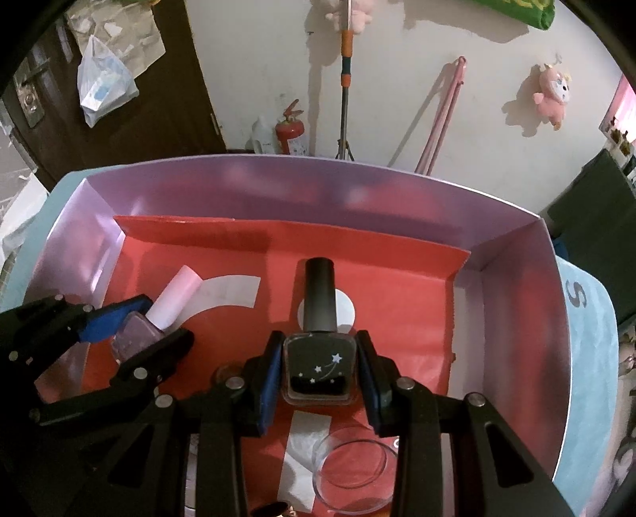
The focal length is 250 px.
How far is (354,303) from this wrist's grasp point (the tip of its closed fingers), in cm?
2.9

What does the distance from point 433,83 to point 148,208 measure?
95.9 centimetres

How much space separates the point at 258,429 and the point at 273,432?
0.060 m

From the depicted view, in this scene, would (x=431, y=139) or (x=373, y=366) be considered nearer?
(x=373, y=366)

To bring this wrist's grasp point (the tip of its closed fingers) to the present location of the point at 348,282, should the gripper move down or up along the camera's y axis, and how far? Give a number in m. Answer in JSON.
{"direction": "up", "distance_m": 0.033}

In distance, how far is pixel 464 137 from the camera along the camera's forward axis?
0.752 m

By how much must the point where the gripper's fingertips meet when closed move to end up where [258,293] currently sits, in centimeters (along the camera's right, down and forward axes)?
(-3.7, -2.6, 1.4)

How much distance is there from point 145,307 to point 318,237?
0.120 metres

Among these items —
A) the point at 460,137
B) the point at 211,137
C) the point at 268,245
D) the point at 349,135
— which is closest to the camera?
the point at 268,245

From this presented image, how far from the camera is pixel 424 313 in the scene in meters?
0.132

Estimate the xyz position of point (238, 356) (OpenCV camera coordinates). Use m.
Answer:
(-0.046, 0.046, 0.129)

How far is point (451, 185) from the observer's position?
9.1cm

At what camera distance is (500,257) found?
117 millimetres

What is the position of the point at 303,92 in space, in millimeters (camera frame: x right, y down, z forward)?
(-64, -762, 798)

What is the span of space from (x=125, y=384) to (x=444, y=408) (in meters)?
0.126

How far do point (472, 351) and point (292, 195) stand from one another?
5.46 inches

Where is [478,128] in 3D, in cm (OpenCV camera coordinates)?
(63.6, -58.9, 68.0)

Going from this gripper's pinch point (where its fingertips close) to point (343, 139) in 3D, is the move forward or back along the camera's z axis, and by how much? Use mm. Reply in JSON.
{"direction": "forward", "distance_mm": 665}

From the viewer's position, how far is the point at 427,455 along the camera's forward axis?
0.148 ft

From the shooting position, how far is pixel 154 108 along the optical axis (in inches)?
24.28

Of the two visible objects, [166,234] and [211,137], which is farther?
[211,137]

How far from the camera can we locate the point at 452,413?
0.214 feet

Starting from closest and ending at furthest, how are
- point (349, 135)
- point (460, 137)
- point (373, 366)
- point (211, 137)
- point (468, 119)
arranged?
point (373, 366), point (468, 119), point (460, 137), point (349, 135), point (211, 137)

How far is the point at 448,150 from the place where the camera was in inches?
33.19

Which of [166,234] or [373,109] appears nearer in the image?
[166,234]

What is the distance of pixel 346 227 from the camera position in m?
0.126

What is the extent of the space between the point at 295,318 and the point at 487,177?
118.2 centimetres
